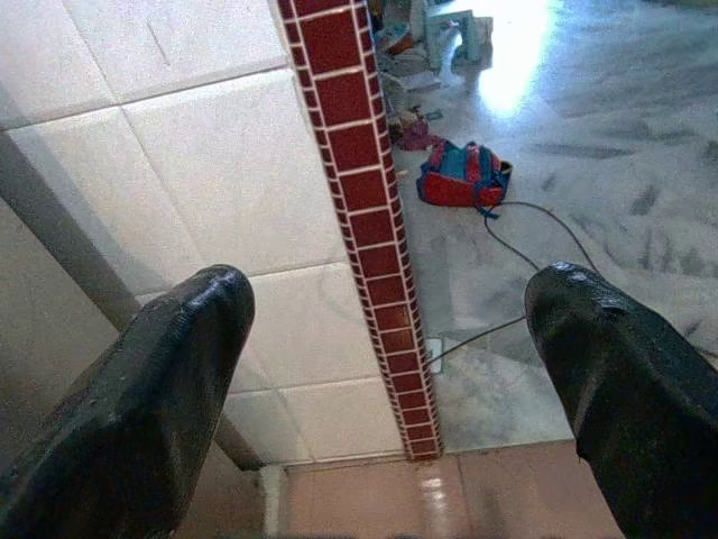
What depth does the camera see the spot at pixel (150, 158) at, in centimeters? Around 44.3cm.
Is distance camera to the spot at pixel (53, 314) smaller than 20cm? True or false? False.
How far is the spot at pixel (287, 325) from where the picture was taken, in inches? Around 23.8in.
